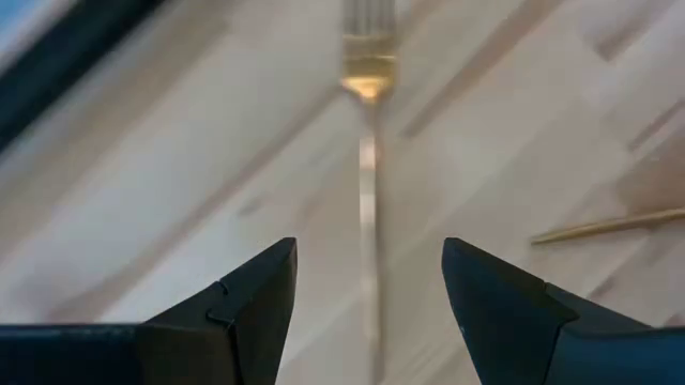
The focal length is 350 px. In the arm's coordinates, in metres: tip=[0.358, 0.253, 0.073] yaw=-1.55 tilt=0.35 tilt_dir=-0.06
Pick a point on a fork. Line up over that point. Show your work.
Fork: pixel (368, 193)
Going straight down, the gripper lands at: (359, 230)
Offset right in the picture ≈ 0.004 m
Offset up in the picture ≈ 0.021 m
Picture right, in the arm's axes = (cos(yaw), sin(yaw)) = (cos(-1.55), sin(-1.55)) = (0.021, -1.000)
Picture up, in the arm's axes = (-sin(yaw), cos(yaw)) = (1.000, 0.021)
Move = offset right × picture right + offset up × picture up = 0.004 × (0.021, -1.000) + 0.021 × (1.000, 0.021) = (0.021, -0.004) m
New position = tip + move = (0.358, 0.253) + (0.021, -0.004) = (0.379, 0.249) m
Distance to move = √(0.021² + (-0.004)²) = 0.021 m
Lined up before the move (within 0.02 m)? 0.021 ≥ 0.02, so no
